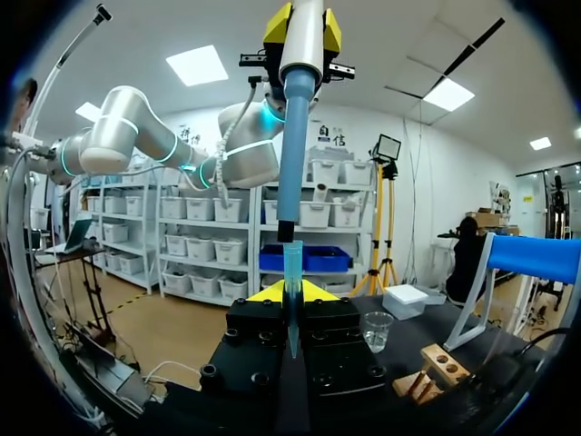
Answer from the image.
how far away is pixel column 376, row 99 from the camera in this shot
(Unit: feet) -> 6.8
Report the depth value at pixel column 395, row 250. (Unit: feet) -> 7.5
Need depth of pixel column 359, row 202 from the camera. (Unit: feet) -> 5.7
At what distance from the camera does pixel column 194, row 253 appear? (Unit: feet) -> 5.8
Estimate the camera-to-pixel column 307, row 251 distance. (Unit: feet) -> 7.1
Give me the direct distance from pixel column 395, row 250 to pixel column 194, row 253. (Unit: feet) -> 8.1
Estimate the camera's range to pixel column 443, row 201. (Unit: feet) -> 7.6
